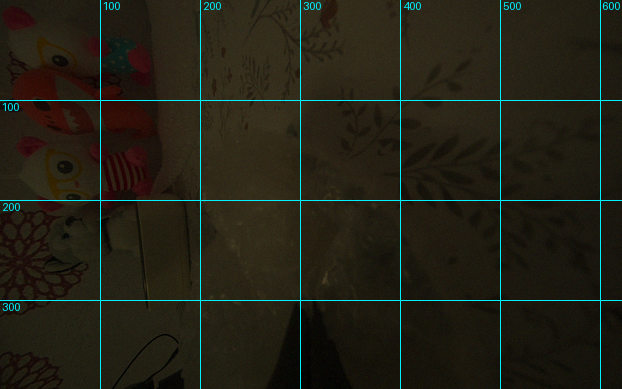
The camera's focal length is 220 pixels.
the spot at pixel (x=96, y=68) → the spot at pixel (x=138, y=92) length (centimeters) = 8.6
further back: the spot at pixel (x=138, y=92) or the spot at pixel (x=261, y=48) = spot at pixel (x=138, y=92)
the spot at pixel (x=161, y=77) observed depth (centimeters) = 42.3
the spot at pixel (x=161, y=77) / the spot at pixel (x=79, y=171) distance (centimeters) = 23.2
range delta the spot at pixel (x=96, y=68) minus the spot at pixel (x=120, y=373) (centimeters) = -13.6
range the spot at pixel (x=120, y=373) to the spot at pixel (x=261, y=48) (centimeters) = 84.1
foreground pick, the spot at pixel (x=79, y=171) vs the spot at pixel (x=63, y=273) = spot at pixel (x=79, y=171)
